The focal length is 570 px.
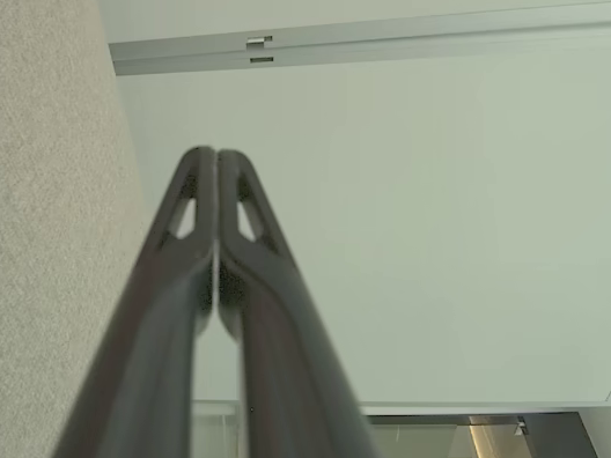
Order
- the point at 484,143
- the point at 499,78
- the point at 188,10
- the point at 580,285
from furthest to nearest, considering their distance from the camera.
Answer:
the point at 580,285 → the point at 484,143 → the point at 499,78 → the point at 188,10

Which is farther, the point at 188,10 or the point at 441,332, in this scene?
the point at 441,332

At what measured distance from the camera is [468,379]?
137.9 cm

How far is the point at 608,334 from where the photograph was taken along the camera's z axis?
1289mm

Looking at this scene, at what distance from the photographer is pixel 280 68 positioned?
2.586 ft

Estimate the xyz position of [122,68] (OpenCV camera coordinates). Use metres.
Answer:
(-0.258, -0.227, 0.760)

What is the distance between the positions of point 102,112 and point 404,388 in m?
1.161

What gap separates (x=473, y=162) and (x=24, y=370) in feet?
2.632

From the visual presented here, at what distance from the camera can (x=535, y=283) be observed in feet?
3.813

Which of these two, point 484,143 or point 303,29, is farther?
point 484,143

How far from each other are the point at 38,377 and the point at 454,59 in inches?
27.47

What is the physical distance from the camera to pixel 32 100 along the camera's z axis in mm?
257

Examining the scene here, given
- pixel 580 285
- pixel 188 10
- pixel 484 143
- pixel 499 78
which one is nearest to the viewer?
pixel 188 10

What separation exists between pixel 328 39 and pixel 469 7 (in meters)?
0.181

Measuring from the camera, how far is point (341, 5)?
28.59 inches

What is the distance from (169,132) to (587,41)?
0.588 meters

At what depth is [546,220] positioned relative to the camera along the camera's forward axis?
1.044 meters

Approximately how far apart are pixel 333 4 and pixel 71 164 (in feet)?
1.690

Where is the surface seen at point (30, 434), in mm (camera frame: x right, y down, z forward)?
(-131, 100, 268)

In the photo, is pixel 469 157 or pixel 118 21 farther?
pixel 469 157

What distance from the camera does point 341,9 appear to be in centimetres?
73.1

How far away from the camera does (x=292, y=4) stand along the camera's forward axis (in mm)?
716

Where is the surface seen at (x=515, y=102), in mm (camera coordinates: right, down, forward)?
(297, -185, 864)
